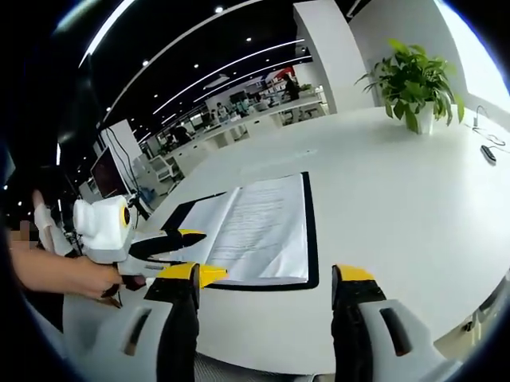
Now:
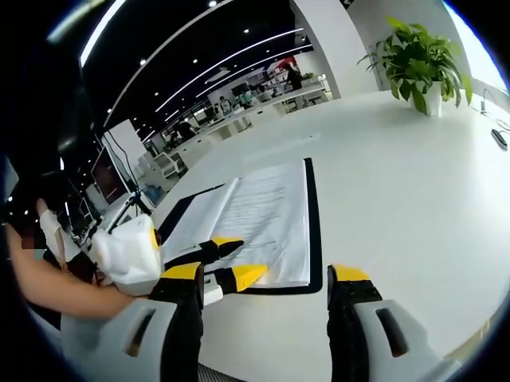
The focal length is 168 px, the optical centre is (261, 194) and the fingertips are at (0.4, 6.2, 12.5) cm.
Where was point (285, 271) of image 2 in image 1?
[285, 269]
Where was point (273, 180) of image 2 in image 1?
[273, 191]
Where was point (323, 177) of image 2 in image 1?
[320, 189]
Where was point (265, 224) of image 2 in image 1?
[266, 230]
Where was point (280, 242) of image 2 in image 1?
[280, 245]
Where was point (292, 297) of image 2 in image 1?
[291, 292]
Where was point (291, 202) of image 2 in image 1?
[290, 211]
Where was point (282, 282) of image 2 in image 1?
[282, 279]
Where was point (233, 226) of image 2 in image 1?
[236, 230]
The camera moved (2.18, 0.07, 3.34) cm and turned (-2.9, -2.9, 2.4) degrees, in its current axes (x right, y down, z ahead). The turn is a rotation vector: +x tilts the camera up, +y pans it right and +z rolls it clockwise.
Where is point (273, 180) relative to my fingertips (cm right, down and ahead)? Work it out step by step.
Same point in image 1: (273, 191)
Lens distortion: small
Corrected for the turn = (273, 191) rotated by (2.9, 2.9, -2.4) degrees = (281, 182)
Parallax in x = 281 - 273 = 8 px, too small to triangulate
Depth ~ 37.4 cm
Right of the camera = (x - centre x) * depth / focal length = (273 - 261) * 37.4 / 168 = 2.7 cm
Down from the camera = (y - centre y) * depth / focal length = (180 - 194) * 37.4 / 168 = -3.1 cm
From the fingertips = (right, down, depth) - fingertips = (2.7, -3.1, 37.4) - (0.4, 6.2, 12.5) = (2.3, -9.3, 24.9) cm
Would closing now pinch that exact spot? no
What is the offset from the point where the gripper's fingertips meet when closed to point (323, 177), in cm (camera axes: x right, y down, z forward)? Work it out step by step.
Same point in image 1: (320, 189)
Lens distortion: small
Corrected for the turn = (320, 189) rotated by (2.9, 2.9, -2.4) degrees = (329, 178)
Parallax in x = 329 - 323 = 6 px, too small to triangulate
Depth ~ 31.6 cm
Right of the camera ~ 12.3 cm
Down from the camera ~ -3.5 cm
From the fingertips = (right, down, depth) - fingertips = (12.3, -3.5, 31.6) - (0.4, 6.2, 12.5) = (11.9, -9.7, 19.1) cm
Would closing now pinch that exact spot? no
